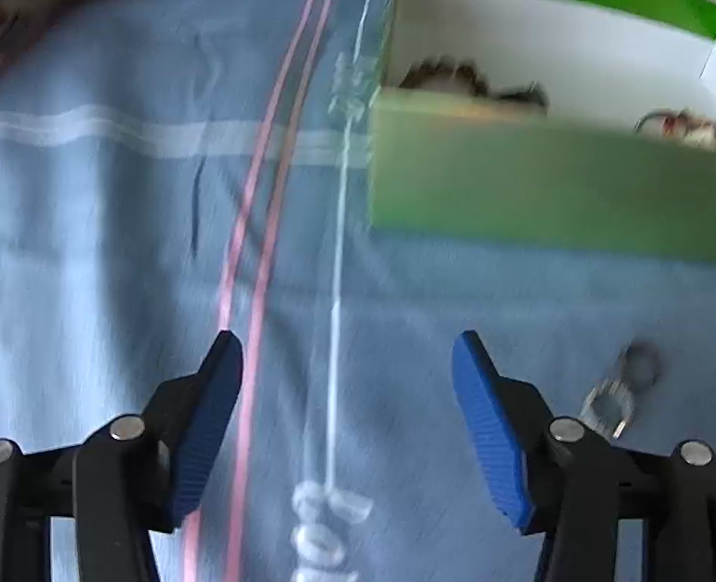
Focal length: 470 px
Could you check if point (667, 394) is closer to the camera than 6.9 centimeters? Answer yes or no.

No

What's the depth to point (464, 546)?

14.2 centimeters

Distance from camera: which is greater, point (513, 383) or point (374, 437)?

Point (374, 437)

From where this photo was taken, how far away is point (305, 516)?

14.7 centimeters

